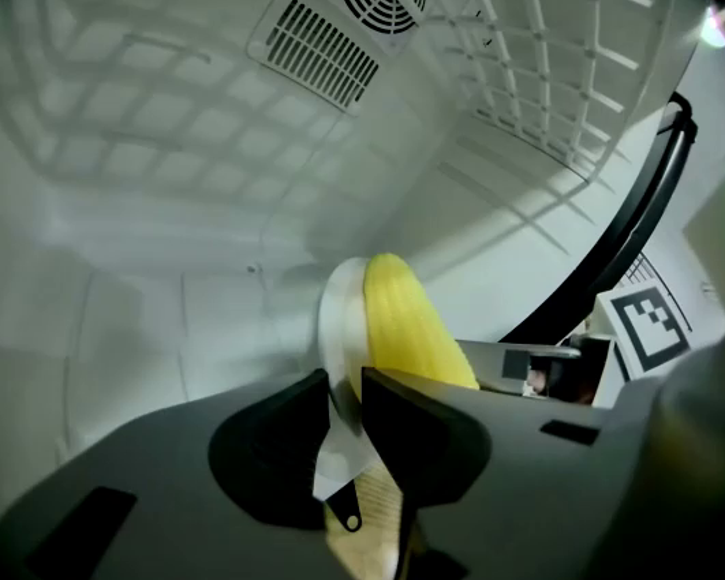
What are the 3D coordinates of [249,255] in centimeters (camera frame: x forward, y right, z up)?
(16.8, -10.3, 3.0)

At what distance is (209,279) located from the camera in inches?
5.08

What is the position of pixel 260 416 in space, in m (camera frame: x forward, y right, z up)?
(0.055, -0.031, -0.040)

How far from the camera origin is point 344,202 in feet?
0.704

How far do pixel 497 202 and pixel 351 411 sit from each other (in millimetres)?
234

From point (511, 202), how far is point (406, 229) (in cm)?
12.8

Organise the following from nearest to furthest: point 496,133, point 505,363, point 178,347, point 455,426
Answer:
point 455,426 < point 178,347 < point 505,363 < point 496,133

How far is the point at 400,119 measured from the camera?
0.551ft

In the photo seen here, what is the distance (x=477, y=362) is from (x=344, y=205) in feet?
0.637

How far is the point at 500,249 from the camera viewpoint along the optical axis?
0.644ft

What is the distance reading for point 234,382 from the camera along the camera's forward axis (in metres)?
0.100

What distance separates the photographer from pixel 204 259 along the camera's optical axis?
0.134 meters

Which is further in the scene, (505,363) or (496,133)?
(496,133)

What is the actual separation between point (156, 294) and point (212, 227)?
0.075m

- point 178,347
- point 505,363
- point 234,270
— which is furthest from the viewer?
point 234,270

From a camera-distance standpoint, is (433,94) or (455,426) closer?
(455,426)

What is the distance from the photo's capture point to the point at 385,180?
222 millimetres

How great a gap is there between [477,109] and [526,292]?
20.7cm

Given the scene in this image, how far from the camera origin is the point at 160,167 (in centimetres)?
8.6

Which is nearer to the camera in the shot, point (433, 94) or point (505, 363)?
point (505, 363)

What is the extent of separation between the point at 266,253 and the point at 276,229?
0.086 ft

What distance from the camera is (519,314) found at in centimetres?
19.2

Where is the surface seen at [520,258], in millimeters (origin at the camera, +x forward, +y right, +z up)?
(185, 163, 29)
